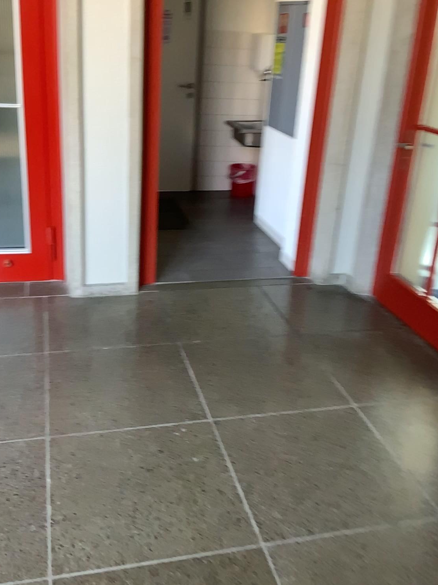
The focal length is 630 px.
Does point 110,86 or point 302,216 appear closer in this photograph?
point 110,86

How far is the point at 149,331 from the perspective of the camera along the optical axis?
3391 mm

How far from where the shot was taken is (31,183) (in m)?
3.69

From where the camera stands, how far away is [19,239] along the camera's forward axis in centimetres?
411

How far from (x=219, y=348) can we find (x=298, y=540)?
1289mm

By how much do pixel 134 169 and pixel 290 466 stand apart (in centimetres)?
196

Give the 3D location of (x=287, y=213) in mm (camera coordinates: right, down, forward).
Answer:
(492, -570, 4487)

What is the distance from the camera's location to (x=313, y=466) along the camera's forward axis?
2.46 metres

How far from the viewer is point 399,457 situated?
2.54 meters

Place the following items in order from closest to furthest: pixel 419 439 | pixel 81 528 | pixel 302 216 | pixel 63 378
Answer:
pixel 81 528, pixel 419 439, pixel 63 378, pixel 302 216

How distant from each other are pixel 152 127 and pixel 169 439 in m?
1.84

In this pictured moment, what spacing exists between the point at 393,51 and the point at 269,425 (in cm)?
222

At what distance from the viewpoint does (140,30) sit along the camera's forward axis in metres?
3.26

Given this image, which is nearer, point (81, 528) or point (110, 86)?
point (81, 528)

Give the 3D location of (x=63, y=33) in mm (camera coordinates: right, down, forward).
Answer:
(-836, -1394, 3293)

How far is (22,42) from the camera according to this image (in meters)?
3.37

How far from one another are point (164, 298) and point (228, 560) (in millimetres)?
1965

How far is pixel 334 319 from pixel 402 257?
22.5 inches

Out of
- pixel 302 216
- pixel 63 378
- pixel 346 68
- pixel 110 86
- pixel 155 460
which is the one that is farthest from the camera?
pixel 302 216

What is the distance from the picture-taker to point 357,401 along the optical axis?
2892 mm

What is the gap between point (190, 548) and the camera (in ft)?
6.73

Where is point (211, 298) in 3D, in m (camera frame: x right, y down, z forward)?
(-0.05, 0.04, 3.82)

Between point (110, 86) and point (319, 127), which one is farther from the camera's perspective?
point (319, 127)
